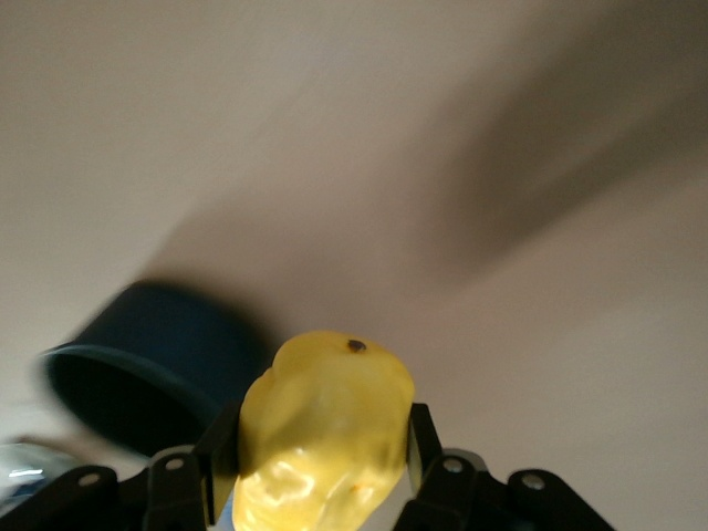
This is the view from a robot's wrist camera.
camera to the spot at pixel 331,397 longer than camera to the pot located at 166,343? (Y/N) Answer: N
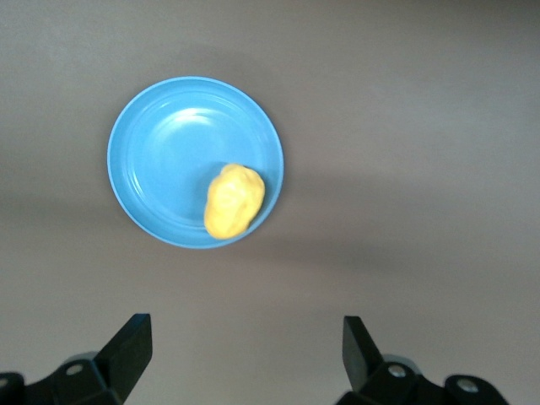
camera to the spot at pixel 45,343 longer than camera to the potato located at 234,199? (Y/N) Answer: Y
